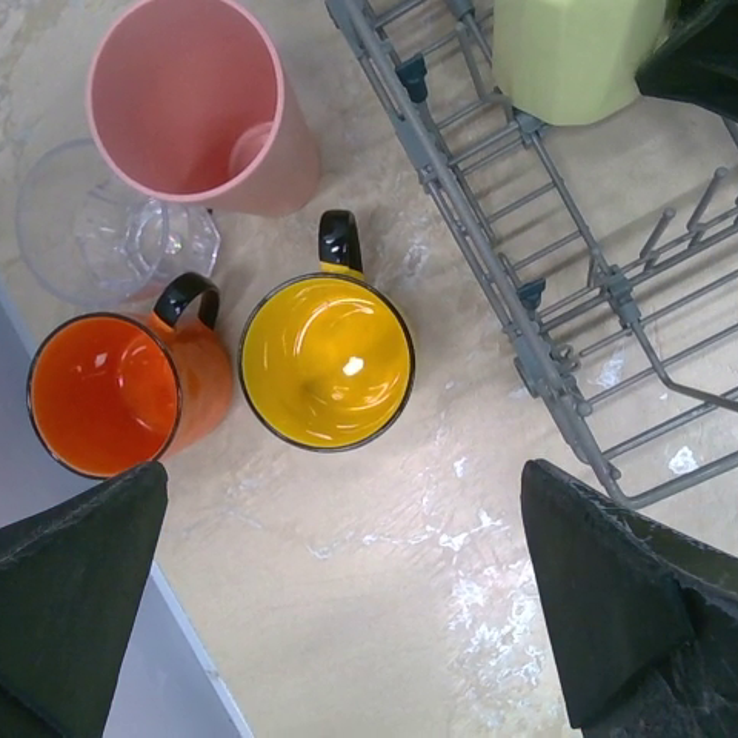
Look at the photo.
The left-right offset of the pink tumbler @ (183,100) with respect to the end effector is 8.8 centimeters left.
The estimated depth of the pink tumbler @ (183,100) from the camera is 30.3 centimeters.
